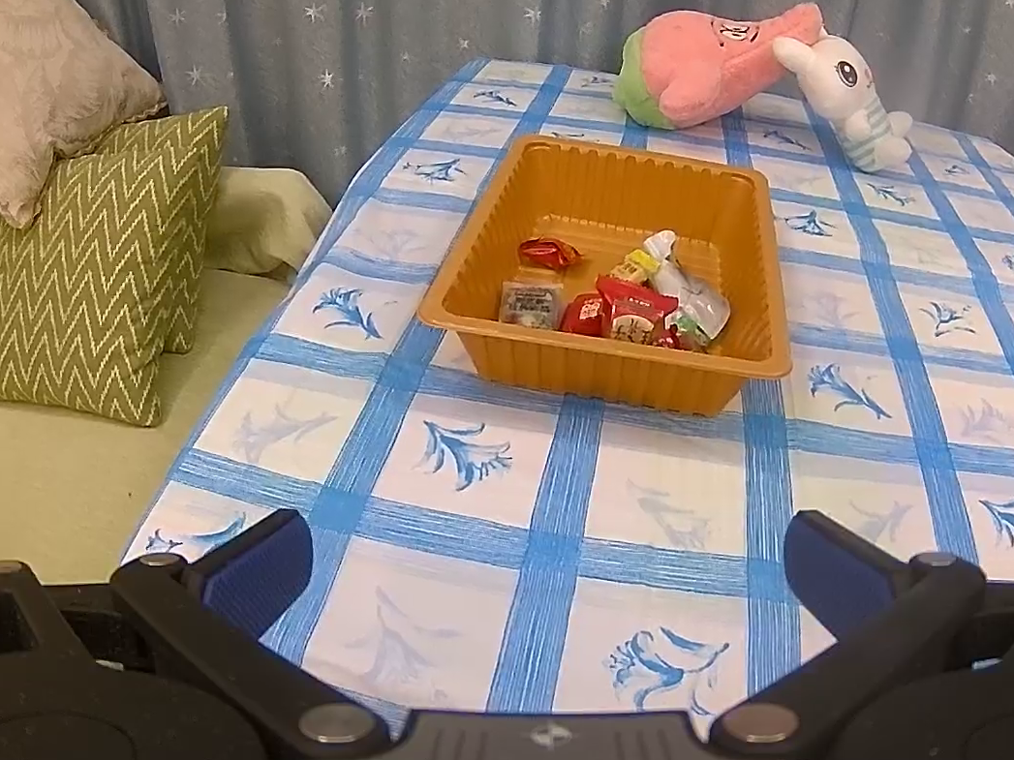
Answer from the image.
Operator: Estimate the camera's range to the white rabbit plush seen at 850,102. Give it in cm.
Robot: 70.3 centimeters
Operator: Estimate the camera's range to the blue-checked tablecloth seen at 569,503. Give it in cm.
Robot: 39.0 centimeters
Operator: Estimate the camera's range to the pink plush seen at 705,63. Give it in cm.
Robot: 72.6 centimeters
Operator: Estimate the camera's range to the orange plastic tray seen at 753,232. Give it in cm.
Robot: 52.9 centimeters
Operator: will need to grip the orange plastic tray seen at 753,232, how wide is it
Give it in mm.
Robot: 217 millimeters
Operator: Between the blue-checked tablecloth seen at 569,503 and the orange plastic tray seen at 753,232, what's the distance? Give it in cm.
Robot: 26.3 centimeters
